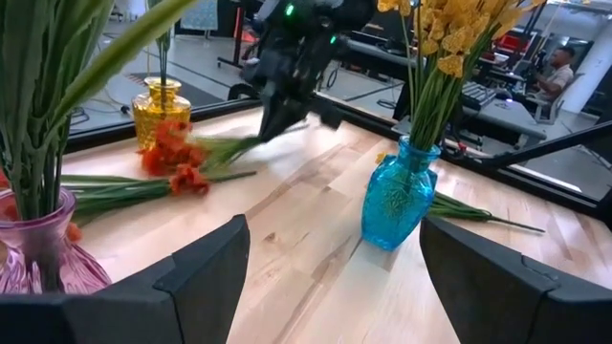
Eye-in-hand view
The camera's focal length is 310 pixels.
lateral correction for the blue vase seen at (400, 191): Right
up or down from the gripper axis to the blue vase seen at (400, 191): Down
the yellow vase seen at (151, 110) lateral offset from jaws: 8.3 inches to the left
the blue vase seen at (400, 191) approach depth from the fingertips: 8.2 inches
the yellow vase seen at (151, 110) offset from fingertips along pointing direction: 11.6 inches
